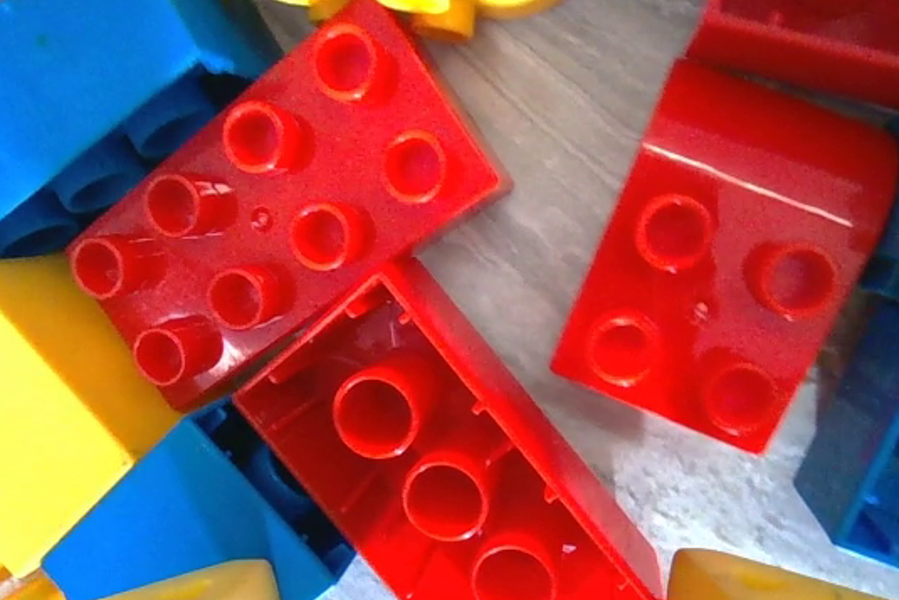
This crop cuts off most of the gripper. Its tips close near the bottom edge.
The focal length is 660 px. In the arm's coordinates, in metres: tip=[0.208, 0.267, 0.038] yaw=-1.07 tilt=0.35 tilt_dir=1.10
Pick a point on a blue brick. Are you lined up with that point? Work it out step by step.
Blue brick: at (184, 513)
Going straight down, the gripper lands at: (471, 585)
Error right in the image ≈ -0.041 m
Error up in the image ≈ 0.010 m
Image right, in the arm's axes = (cos(yaw), sin(yaw)) = (cos(-1.07), sin(-1.07)) = (0.480, -0.877)
Image up, in the arm's axes = (-sin(yaw), cos(yaw)) = (0.877, 0.480)
Move = error right × image right + error up × image up = -0.041 × (0.480, -0.877) + 0.010 × (0.877, 0.480) = (-0.011, 0.041) m
New position = tip + move = (0.208, 0.267) + (-0.011, 0.041) = (0.197, 0.308) m
Length of the move = √((-0.011)² + 0.041²) = 0.042 m
Lined up (within 0.02 m)? 0.042 ≥ 0.02, so no
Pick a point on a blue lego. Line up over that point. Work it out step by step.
Blue lego: at (94, 74)
Going straight down, the gripper lands at: (471, 585)
Error right in the image ≈ -0.046 m
Error up in the image ≈ 0.071 m
Image right, in the arm's axes = (cos(yaw), sin(yaw)) = (cos(-1.07), sin(-1.07)) = (0.480, -0.877)
Image up, in the arm's axes = (-sin(yaw), cos(yaw)) = (0.877, 0.480)
Move = error right × image right + error up × image up = -0.046 × (0.480, -0.877) + 0.071 × (0.877, 0.480) = (0.040, 0.074) m
New position = tip + move = (0.208, 0.267) + (0.040, 0.074) = (0.248, 0.341) m
Length of the move = √(0.040² + 0.074²) = 0.084 m
Lined up to begin with (within 0.02 m)? 0.084 ≥ 0.02, so no
